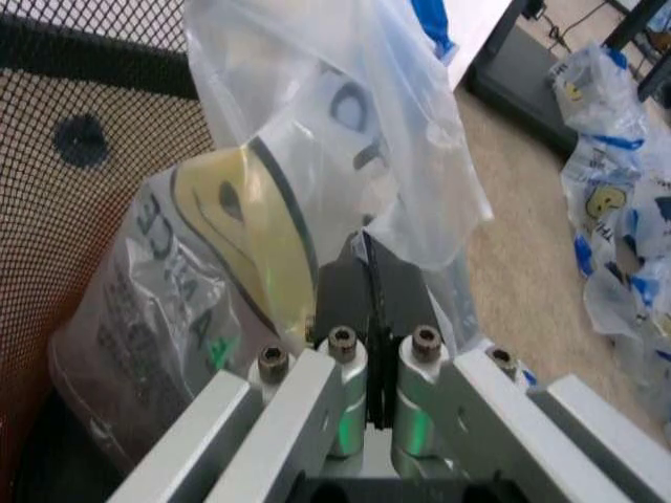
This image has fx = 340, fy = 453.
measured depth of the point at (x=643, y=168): 0.886 m.
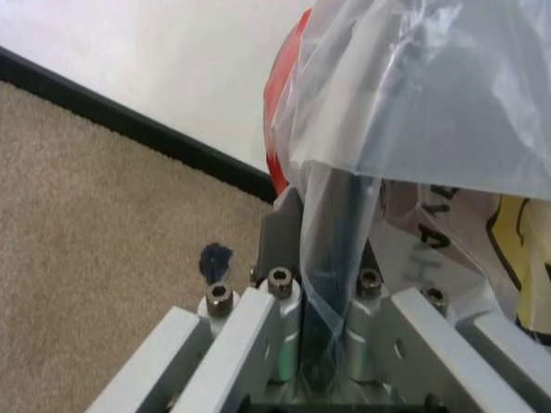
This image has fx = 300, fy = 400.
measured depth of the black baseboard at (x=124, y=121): 0.524 m.
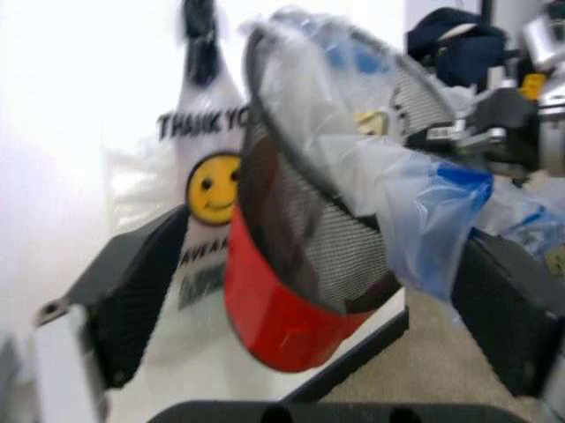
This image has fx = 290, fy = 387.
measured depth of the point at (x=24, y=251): 0.347 m.
